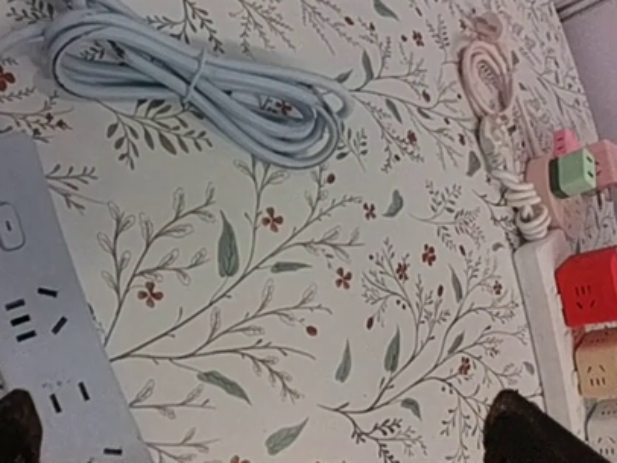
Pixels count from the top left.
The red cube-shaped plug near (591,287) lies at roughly 15.7 inches from the camera.
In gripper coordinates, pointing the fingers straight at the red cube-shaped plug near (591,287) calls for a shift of 11.8 inches to the right and 7.3 inches down.
